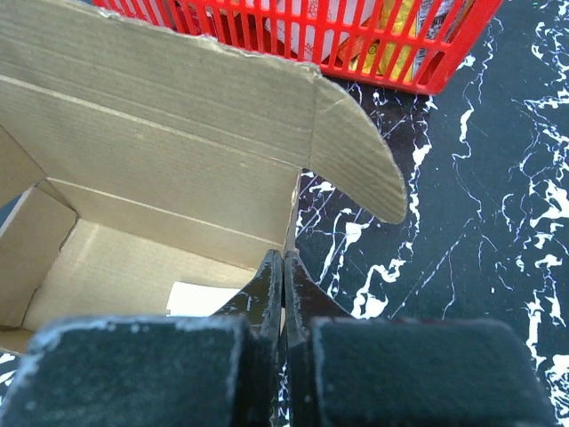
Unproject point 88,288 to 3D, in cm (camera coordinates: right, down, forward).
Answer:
(-14.8, 5.3, 25.7)

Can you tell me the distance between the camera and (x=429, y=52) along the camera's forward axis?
1.008 ft

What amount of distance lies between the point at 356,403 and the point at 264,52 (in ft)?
1.258

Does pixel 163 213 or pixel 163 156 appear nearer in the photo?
pixel 163 156

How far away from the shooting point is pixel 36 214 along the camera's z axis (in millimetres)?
233

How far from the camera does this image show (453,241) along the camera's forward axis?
282 mm

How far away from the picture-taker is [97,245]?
0.270 meters

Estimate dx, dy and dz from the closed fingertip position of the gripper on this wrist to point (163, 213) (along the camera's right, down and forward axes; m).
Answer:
(-0.078, -0.022, 0.074)

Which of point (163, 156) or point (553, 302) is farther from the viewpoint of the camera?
point (553, 302)

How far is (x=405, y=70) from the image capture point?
0.331 m

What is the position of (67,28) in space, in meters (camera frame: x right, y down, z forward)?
(-0.073, -0.063, 0.114)

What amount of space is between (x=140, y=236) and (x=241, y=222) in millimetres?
113

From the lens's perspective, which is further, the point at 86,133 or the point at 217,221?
the point at 217,221

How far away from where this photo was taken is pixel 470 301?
258 mm

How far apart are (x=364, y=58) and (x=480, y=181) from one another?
15.8 centimetres

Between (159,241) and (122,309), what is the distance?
0.182 ft

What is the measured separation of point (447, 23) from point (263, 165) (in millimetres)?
236

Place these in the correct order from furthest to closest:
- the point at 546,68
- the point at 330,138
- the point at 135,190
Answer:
the point at 546,68, the point at 135,190, the point at 330,138

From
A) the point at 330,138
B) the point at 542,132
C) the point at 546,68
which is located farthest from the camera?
the point at 546,68

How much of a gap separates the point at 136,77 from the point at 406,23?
0.251 metres

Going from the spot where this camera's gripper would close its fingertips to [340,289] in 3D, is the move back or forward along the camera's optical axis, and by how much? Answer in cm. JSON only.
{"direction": "forward", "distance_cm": 11.1}

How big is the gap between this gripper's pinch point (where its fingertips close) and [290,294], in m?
0.054

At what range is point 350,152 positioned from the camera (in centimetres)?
11.5

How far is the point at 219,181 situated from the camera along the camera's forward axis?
6.79 inches

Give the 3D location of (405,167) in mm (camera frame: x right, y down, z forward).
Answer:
(108, -45, 318)

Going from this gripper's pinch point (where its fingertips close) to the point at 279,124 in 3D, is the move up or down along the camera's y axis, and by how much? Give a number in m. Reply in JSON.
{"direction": "up", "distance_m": 0.052}

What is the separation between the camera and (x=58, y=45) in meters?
0.123
